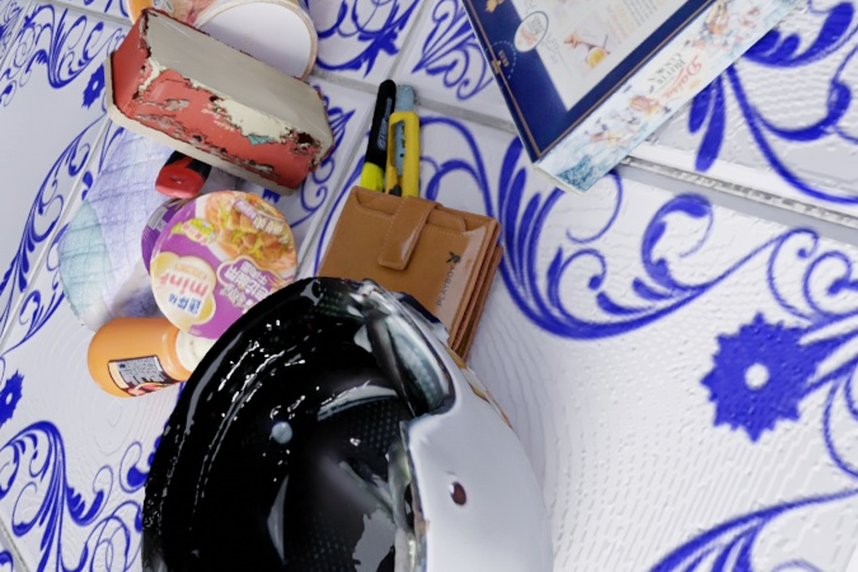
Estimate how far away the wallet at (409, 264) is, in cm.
73.9
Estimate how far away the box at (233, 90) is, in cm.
88.9
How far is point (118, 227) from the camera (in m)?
0.995
